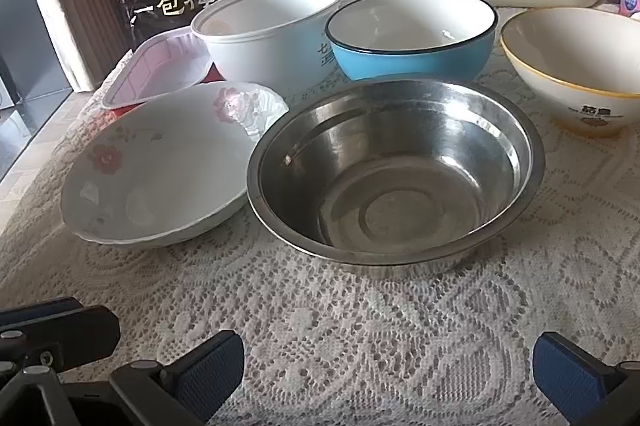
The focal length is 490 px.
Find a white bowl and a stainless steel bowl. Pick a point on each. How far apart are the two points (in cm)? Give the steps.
White bowl: at (600, 68), depth ≈ 39.7 cm
Stainless steel bowl: at (388, 178), depth ≈ 34.5 cm
Offset in the image plane ≈ 21.9 cm
Depth offset = 39.7 − 34.5 = 5.2 cm
Straight-line distance = √(offset in the image plane² + depth offset²) = √(21.9² + 5.2²) = 22.5 cm
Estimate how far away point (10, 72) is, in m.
1.45
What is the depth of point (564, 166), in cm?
34.0
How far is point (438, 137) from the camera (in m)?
0.34
